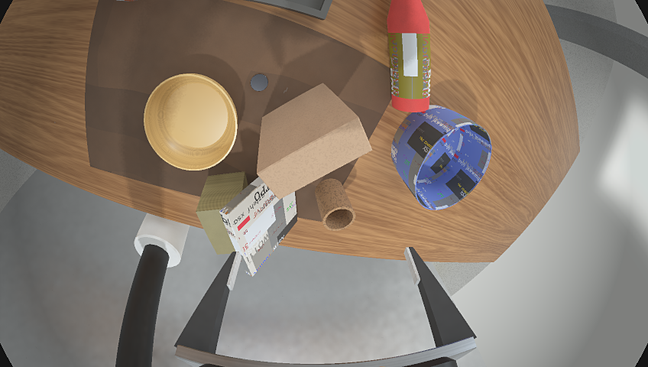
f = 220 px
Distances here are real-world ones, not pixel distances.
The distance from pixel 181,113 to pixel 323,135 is 173 millimeters.
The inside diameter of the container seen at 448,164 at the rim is 124 millimeters.
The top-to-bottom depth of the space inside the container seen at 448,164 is 64 millimeters.
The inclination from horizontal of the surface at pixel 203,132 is 0°.
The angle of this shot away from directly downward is 38°.
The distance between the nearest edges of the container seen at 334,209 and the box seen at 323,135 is 87 millimeters.
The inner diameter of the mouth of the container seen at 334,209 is 34 millimeters.
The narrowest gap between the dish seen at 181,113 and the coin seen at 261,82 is 25 millimeters.
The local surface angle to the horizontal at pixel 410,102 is 31°.
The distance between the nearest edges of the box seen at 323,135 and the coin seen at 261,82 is 25 millimeters.
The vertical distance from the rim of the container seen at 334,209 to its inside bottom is 51 millimeters.
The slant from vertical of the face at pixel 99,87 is 90°.
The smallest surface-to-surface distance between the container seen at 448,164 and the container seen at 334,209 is 74 millimeters.
